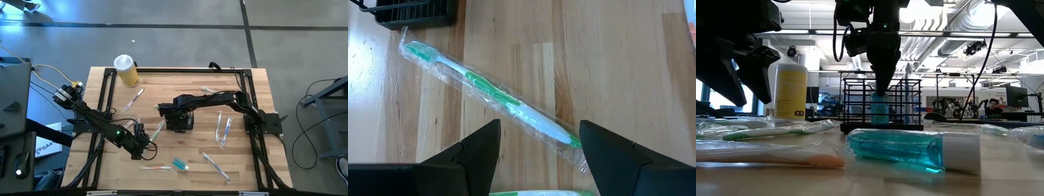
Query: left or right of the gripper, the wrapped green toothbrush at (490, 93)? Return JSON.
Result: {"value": "left"}
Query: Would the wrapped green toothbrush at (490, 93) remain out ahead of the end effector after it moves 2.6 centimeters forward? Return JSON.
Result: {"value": true}
